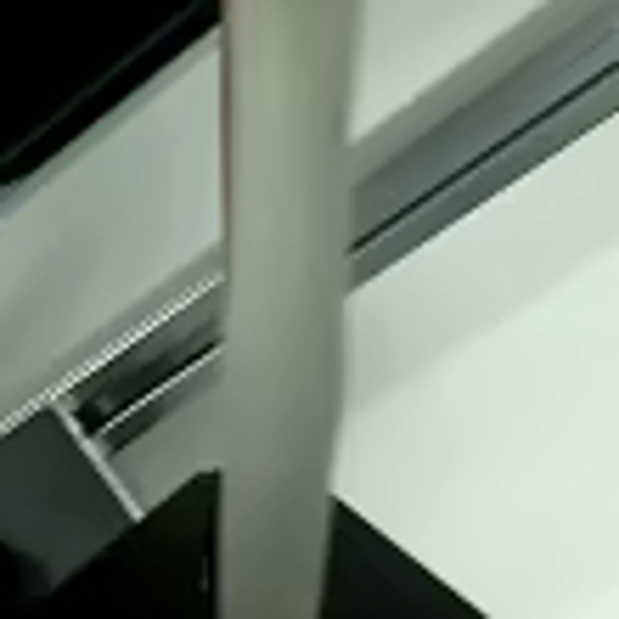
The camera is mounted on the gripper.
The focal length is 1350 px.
Is the spot at (42, 357) located more distant from the camera compared to the spot at (509, 166)? (Y/N) Y
How far does the spot at (503, 284) lie from the point of view of this shot, in inches? Round it. 11
Less than 9.1 in from the camera: is that where the spot at (346, 436) is? (Y/N) N
Could you estimate how far the spot at (75, 452) is from the camera, in inches? Round it. 12
